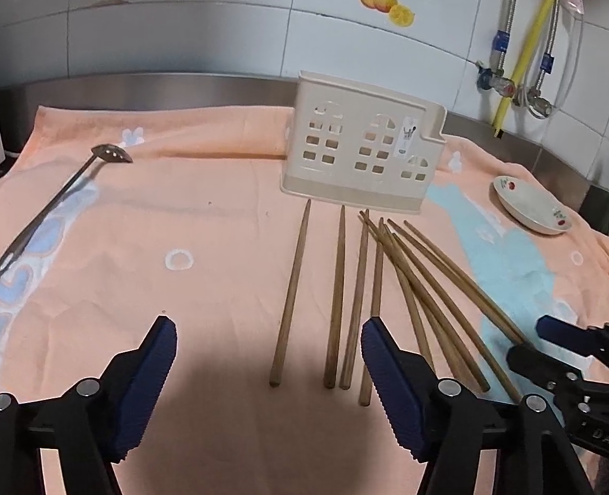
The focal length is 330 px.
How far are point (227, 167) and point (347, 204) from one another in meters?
0.164

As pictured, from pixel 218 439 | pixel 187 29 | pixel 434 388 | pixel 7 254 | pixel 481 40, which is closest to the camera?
pixel 434 388

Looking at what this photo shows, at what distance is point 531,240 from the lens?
1.468 feet

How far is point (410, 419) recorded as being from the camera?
73mm

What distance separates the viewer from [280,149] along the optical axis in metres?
0.452

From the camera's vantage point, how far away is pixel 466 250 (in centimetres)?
38.0

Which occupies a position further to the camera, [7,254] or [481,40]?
[481,40]

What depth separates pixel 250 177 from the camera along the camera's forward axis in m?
0.405

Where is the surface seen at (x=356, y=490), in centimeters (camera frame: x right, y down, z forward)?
(3.5, 14.2, 15.1)

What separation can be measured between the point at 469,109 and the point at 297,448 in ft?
2.052

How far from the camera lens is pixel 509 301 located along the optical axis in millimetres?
314

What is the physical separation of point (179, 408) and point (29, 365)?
112 millimetres

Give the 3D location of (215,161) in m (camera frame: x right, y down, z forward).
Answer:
(-0.119, -0.117, 0.421)

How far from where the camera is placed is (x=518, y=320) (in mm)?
293

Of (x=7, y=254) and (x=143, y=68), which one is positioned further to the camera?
(x=143, y=68)

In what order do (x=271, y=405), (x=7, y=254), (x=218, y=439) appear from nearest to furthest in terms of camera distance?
1. (x=218, y=439)
2. (x=271, y=405)
3. (x=7, y=254)

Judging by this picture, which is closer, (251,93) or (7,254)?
(7,254)

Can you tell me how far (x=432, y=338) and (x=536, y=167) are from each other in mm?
650

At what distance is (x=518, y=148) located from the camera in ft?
1.934

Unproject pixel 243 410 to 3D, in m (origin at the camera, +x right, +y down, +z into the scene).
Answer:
(-0.035, 0.100, 0.179)

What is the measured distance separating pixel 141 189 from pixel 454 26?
1.831 ft

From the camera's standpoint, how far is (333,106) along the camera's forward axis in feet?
1.067

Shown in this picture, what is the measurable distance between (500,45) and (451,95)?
0.149 meters
